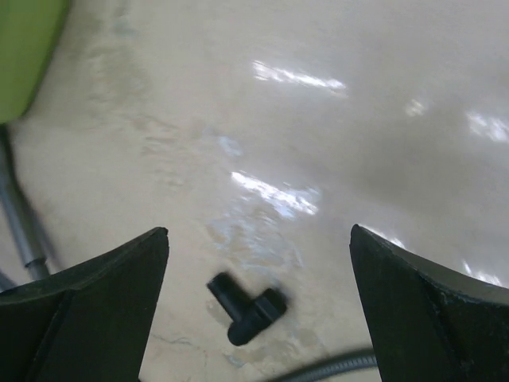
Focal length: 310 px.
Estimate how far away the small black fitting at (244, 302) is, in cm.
27.5
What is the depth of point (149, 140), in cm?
30.5
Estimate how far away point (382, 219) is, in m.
0.215
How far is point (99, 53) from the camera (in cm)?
31.4
